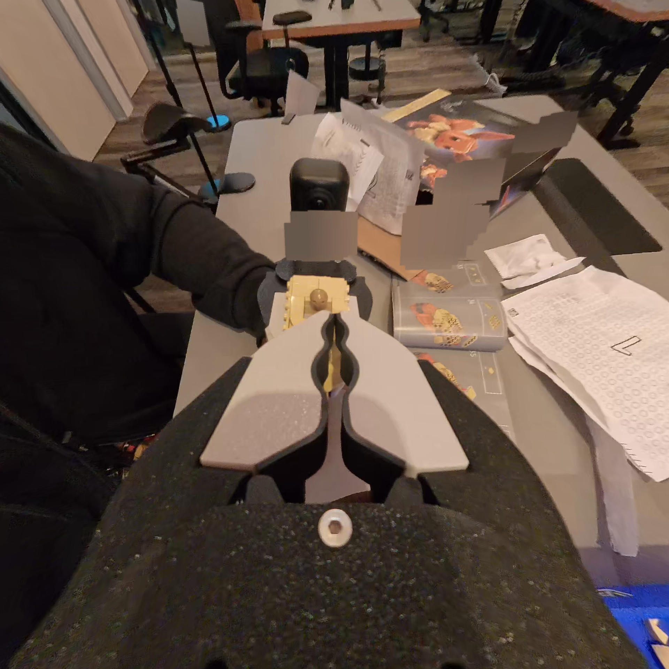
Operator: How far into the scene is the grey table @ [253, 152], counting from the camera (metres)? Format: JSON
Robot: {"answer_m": 0.607}
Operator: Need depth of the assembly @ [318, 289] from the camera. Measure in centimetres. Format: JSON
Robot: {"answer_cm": 15.5}
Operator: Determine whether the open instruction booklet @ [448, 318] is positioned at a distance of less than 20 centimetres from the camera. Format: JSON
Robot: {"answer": false}
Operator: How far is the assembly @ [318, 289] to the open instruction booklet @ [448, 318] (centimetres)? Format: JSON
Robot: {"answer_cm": 22.7}
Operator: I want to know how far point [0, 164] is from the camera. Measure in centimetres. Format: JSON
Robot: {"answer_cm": 23.5}
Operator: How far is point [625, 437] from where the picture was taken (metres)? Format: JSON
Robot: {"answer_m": 0.276}
